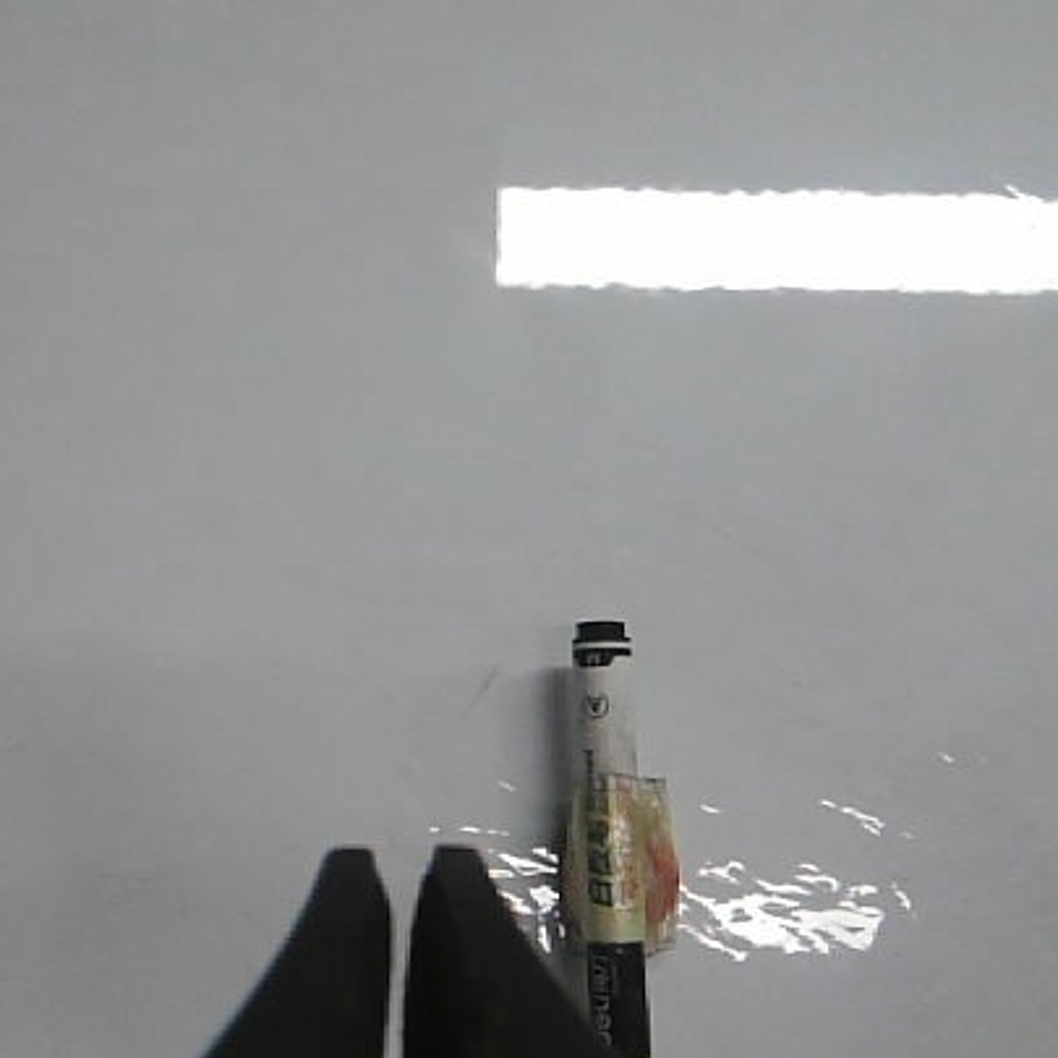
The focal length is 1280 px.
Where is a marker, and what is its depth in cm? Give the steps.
Location: (604, 798)
Edges: (576, 849), (639, 846)
Apparent span = √((639 - 576)² + (849 - 846)²) = 63 px
Real span ≈ 1.6 cm
Distance = focal length × real span / apparent span = 1280 × 1.6 / 63 = 32.5 cm
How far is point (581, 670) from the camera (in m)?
0.33
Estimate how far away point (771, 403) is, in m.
0.37
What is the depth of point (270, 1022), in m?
0.08
